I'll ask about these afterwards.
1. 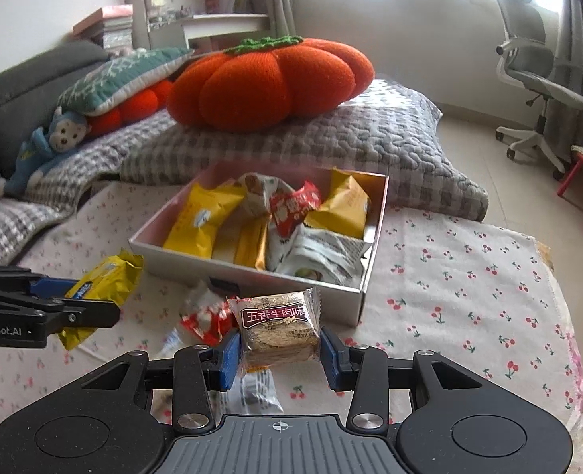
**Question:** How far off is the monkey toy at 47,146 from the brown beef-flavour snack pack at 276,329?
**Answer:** 79.5 cm

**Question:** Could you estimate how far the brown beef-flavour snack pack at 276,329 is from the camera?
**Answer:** 12.9 cm

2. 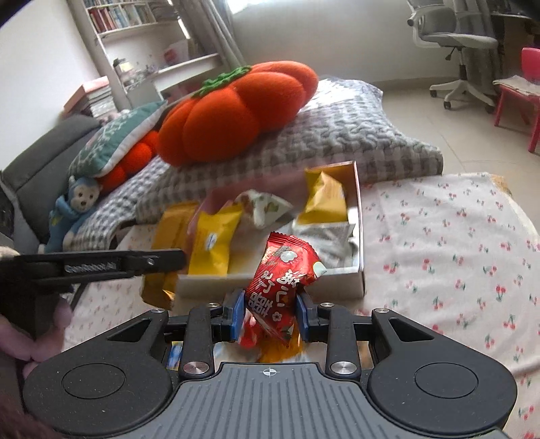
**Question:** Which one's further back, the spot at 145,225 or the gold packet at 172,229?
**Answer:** the spot at 145,225

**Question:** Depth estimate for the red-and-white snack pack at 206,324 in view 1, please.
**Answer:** 21.7 cm

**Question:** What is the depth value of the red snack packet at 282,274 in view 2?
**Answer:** 13.4 cm

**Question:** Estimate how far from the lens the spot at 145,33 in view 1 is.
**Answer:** 117.9 cm

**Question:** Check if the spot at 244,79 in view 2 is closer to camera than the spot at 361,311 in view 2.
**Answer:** no

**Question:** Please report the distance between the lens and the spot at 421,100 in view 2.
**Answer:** 138.7 cm

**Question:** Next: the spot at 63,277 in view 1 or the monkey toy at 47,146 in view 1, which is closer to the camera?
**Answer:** the spot at 63,277 in view 1

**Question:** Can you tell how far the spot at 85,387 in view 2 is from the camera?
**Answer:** 3.9 cm

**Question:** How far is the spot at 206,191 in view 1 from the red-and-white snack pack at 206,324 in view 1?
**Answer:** 17.2 cm

